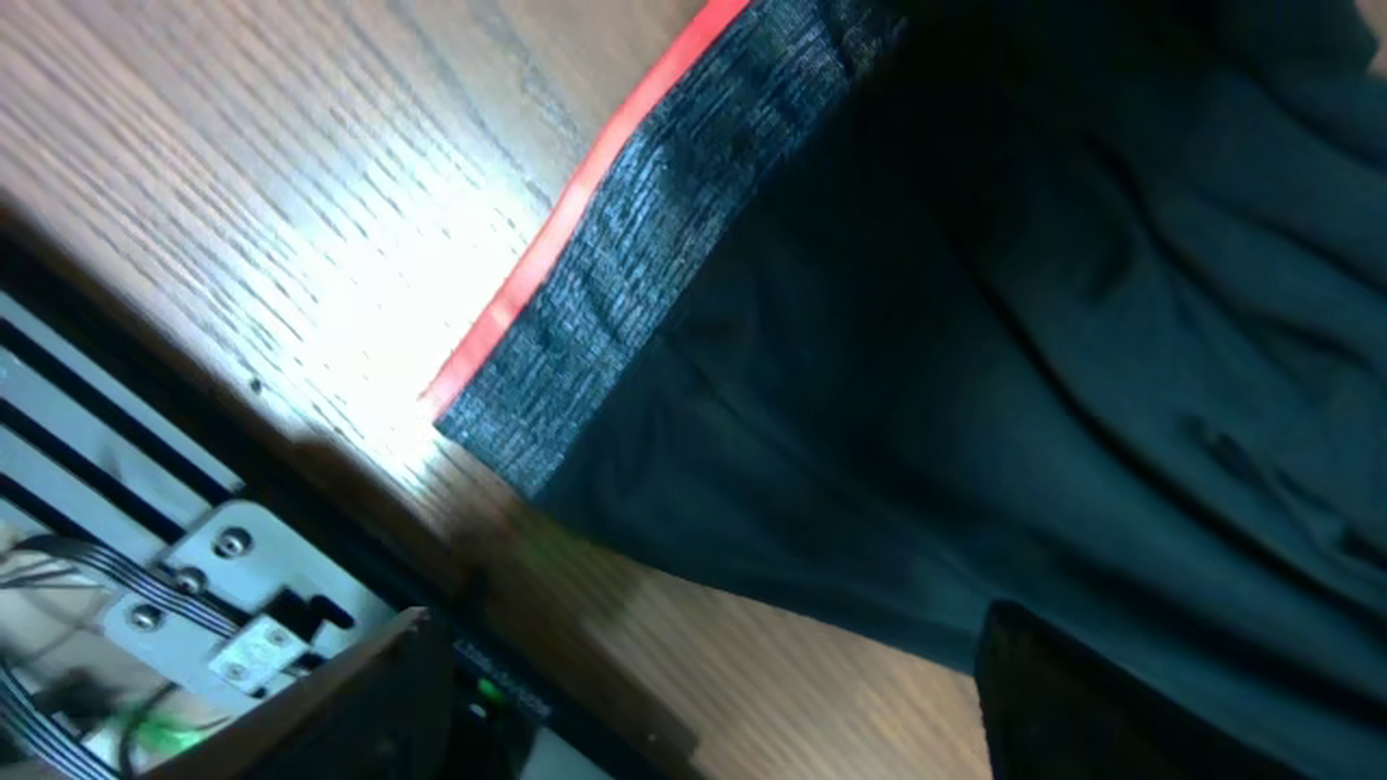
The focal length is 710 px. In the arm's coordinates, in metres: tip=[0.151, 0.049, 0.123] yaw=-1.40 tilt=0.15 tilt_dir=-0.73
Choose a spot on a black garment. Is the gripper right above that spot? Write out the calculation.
Black garment: pixel (1004, 378)
Where the gripper would land: (647, 349)
Error right in the image ≈ 0.118 m
Error up in the image ≈ -0.013 m
Image right, in the arm's axes = (cos(yaw), sin(yaw)) = (cos(-1.40), sin(-1.40)) = (0.170, -0.985)
Image up, in the arm's axes = (-sin(yaw), cos(yaw)) = (0.985, 0.170)
Move = error right · image right + error up · image up = 0.118 · (0.170, -0.985) + (-0.013) · (0.985, 0.170) = (0.007, -0.118) m
Goal = tip + move = (0.151, 0.049) + (0.007, -0.118) = (0.158, -0.069) m
Length of the move = √(0.007² + (-0.118)²) = 0.118 m
Lined up (within 0.02 m)? 0.118 ≥ 0.02, so no
